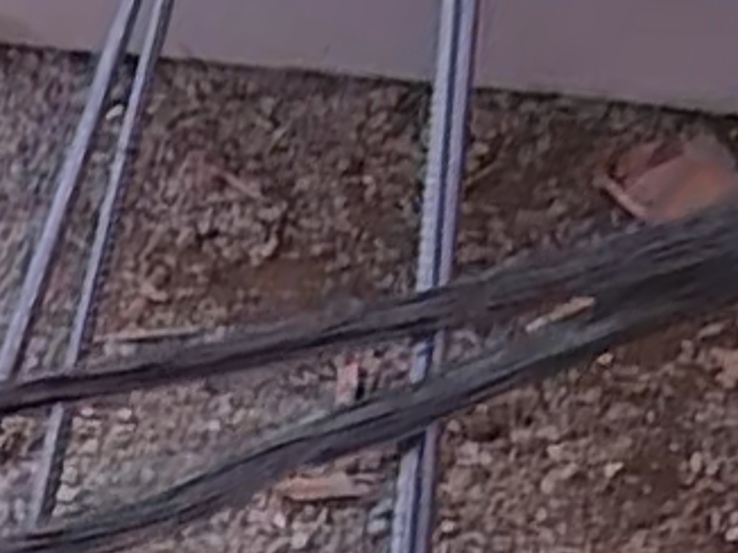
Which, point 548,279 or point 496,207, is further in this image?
point 496,207

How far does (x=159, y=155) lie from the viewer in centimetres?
89.3

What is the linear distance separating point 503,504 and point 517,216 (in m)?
0.214

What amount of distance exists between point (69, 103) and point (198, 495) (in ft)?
1.649

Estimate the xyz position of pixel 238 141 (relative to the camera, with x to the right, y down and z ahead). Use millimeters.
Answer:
(-85, -88, 903)

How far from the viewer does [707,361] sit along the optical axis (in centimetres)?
83.3

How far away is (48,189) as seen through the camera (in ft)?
2.861

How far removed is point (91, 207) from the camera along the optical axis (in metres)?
0.859

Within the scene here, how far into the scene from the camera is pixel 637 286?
0.516 meters

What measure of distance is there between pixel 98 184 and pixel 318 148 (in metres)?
0.145

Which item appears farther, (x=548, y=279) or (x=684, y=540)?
(x=684, y=540)

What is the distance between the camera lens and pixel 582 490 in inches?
30.92

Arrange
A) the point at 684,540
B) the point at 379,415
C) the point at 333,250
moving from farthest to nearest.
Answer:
the point at 333,250 > the point at 684,540 > the point at 379,415

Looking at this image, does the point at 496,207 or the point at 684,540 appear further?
the point at 496,207

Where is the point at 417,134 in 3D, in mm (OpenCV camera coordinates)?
(32, -94, 925)

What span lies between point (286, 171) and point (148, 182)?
0.090 meters

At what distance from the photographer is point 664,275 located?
1.686 ft

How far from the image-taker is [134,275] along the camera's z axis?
33.15 inches

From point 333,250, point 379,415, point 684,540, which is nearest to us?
point 379,415

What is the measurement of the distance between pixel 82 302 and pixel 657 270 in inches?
16.68

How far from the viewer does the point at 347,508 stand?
763 mm

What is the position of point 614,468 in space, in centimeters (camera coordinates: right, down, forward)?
(14.2, 11.1, 79.4)

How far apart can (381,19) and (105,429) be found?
30.6 centimetres
